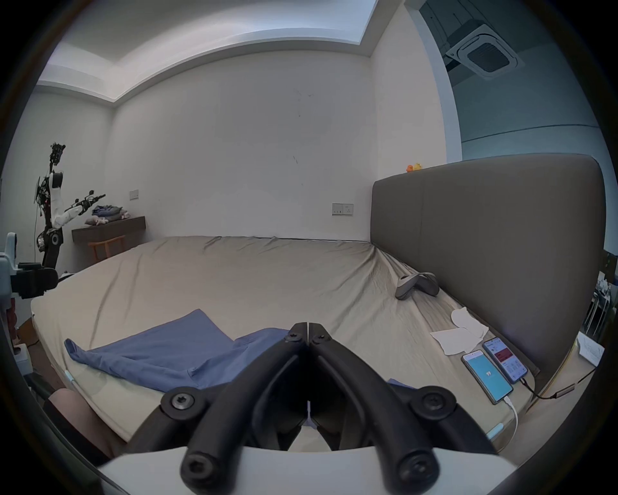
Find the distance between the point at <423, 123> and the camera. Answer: approx. 0.68 meters
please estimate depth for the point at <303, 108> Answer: approx. 1.22 meters
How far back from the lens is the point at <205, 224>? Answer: approx. 1.44 meters
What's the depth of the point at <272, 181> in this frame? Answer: approx. 1.38 meters
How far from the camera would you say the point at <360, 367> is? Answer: approx. 0.06 meters
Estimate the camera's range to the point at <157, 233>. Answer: approx. 1.44 meters
